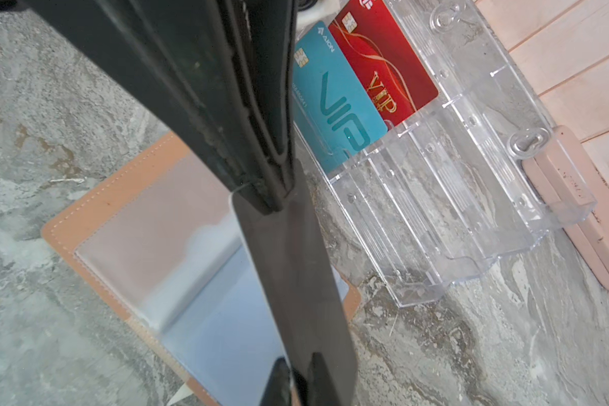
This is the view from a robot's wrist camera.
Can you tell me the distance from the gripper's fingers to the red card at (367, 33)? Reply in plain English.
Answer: 21.1 cm, roughly.
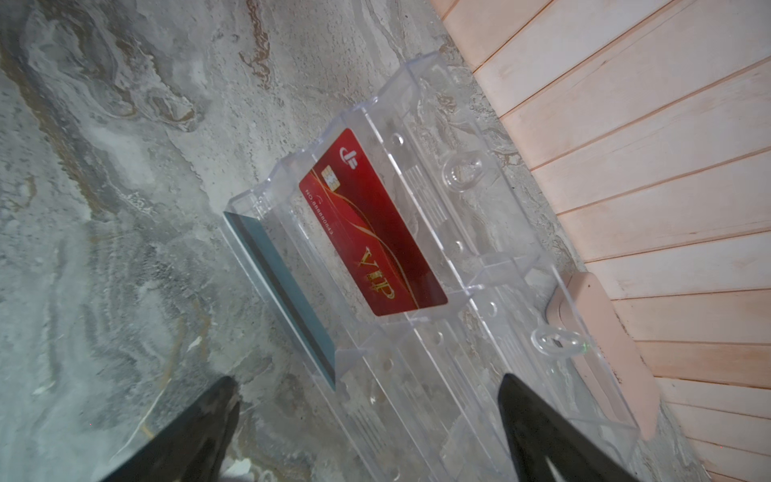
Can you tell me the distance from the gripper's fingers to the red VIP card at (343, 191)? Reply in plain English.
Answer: 8.1 cm, roughly.
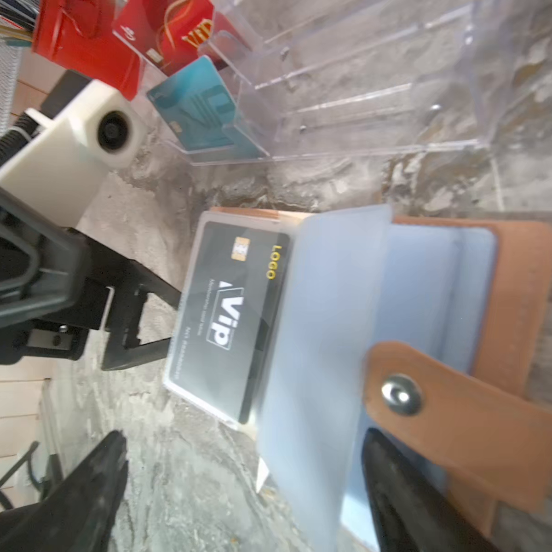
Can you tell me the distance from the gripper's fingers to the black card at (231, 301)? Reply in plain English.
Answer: 6.4 cm, roughly.
